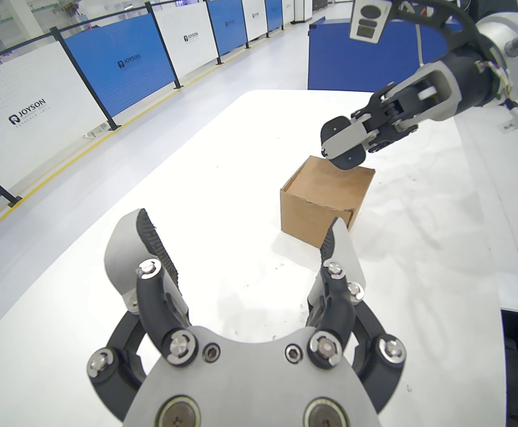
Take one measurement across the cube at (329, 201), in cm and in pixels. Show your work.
True span: about 8.7 cm
Edge pixels: (285, 183), (357, 213)
Apparent span = sqrt((357 - 285)^2 + (213 - 183)^2) = 78 px
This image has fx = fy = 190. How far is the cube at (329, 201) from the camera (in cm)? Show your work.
Depth = focal length * true span / apparent span = 190 * 8.7 / 78 = 21.2 cm
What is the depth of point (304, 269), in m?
0.242
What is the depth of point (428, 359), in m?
0.166
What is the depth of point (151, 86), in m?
2.696
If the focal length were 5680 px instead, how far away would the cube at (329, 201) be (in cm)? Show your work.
Depth = focal length * true span / apparent span = 5680 * 8.7 / 78 = 633.5 cm
